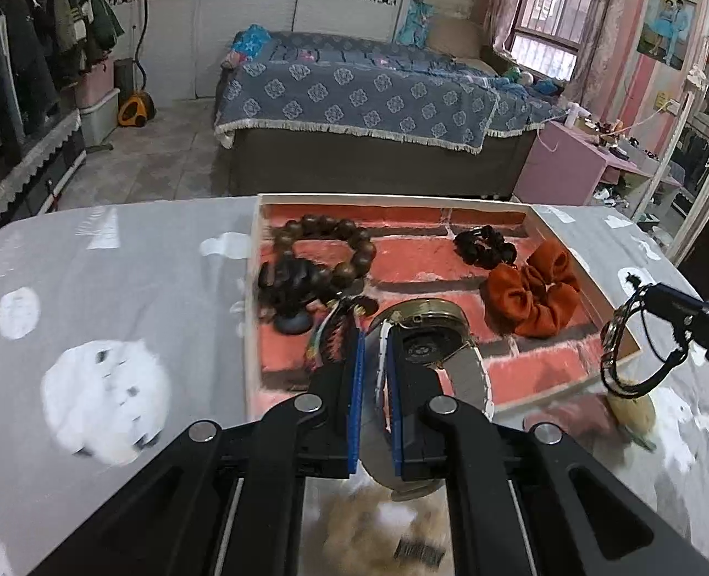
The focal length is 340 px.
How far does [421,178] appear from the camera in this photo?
172.0 centimetres

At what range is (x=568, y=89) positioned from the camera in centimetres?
185.1

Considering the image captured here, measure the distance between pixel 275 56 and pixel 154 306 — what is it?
2352 millimetres

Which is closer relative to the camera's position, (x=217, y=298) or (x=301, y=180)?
(x=217, y=298)

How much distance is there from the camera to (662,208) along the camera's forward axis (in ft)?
6.127

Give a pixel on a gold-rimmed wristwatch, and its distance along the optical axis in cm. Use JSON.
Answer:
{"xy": [432, 338], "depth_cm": 13.5}

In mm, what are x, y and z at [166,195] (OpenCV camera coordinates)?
(-1020, -469, 1584)

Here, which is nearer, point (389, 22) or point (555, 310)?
point (555, 310)

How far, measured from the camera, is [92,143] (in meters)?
1.818

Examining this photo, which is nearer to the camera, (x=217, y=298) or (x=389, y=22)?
(x=217, y=298)

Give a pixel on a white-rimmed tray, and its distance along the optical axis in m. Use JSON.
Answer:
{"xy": [518, 369], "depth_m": 0.252}

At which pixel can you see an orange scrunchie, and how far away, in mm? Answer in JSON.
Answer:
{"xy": [536, 292], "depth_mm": 284}

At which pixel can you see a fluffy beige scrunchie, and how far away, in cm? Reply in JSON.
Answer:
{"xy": [386, 536], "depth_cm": 14.9}

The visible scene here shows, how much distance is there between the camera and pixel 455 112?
4.716ft

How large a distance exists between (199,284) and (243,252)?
55 millimetres

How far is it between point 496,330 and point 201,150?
7.431 ft

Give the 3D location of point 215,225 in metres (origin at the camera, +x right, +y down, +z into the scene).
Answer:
(-0.142, -0.061, 0.321)

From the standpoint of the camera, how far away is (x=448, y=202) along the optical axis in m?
0.365

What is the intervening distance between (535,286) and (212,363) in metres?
0.278

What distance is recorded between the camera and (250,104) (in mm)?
1171

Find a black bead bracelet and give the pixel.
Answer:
(484, 246)

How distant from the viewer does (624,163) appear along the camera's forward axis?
138.3 centimetres

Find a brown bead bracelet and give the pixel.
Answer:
(328, 248)
